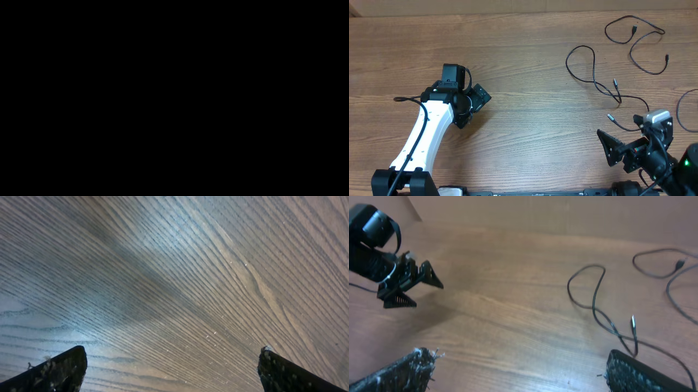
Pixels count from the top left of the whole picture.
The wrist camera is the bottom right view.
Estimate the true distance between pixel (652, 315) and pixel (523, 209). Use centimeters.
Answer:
approx. 57.7 centimeters
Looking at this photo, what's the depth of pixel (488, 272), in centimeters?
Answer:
approx. 64.0 centimeters
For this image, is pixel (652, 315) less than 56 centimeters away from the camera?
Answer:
yes
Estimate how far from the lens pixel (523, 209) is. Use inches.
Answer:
approx. 27.9 inches
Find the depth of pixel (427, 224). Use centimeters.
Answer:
approx. 96.2 centimeters
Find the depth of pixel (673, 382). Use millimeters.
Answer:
approx. 62 millimeters
